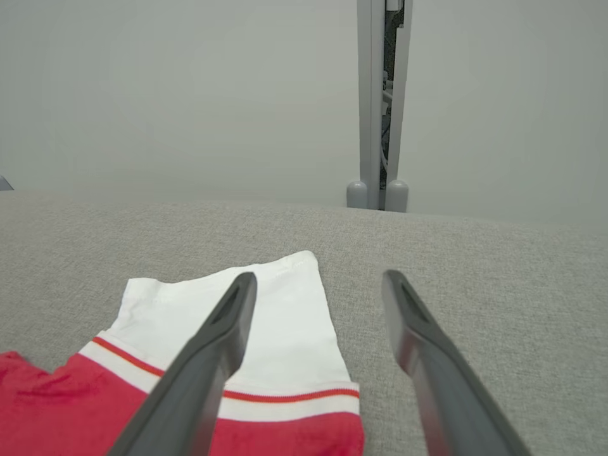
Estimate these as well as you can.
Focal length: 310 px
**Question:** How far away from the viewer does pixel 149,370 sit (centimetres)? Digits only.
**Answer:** 17.1

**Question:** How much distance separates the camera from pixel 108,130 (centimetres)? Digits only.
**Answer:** 64.9

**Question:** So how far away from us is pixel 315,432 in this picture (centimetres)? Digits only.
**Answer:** 13.2

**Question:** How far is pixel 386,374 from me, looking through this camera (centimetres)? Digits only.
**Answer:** 15.9

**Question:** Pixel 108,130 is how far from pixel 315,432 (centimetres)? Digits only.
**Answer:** 71.1

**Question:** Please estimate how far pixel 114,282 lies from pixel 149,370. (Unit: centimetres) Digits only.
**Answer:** 10.4

